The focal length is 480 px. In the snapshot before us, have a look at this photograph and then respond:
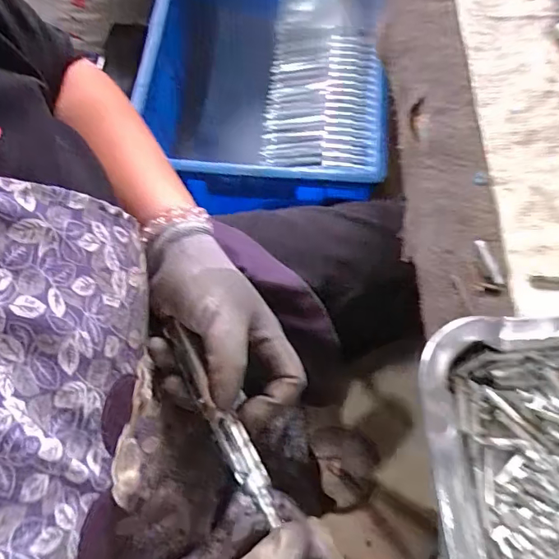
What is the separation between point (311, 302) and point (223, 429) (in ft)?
0.488

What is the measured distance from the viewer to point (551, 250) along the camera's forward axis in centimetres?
30.2

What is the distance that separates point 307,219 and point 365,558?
0.584m

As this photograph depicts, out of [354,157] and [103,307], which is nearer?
[103,307]

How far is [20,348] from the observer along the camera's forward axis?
20.8 cm

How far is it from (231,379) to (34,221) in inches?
5.59

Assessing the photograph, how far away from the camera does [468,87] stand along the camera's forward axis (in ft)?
1.127

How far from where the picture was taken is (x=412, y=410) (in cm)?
81.7

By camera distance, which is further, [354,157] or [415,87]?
[354,157]

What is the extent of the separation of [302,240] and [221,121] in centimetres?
35.0

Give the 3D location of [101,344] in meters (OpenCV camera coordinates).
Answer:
(-0.087, 0.032, 0.235)

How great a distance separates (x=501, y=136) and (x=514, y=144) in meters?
0.011

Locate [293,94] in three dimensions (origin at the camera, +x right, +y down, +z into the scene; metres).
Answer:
(0.019, -0.255, 0.663)

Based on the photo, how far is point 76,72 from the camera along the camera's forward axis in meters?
0.377

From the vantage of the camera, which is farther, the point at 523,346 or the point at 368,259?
the point at 368,259

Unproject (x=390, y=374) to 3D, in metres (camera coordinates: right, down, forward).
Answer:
(0.190, 0.162, 0.822)

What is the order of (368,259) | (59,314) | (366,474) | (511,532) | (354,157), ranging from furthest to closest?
1. (366,474)
2. (354,157)
3. (368,259)
4. (511,532)
5. (59,314)

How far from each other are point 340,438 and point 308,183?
48.1cm

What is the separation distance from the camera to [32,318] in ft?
0.690

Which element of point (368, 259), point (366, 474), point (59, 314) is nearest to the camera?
point (59, 314)

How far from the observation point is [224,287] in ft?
1.012

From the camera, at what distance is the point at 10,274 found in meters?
0.209

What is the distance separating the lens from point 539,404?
0.261 m
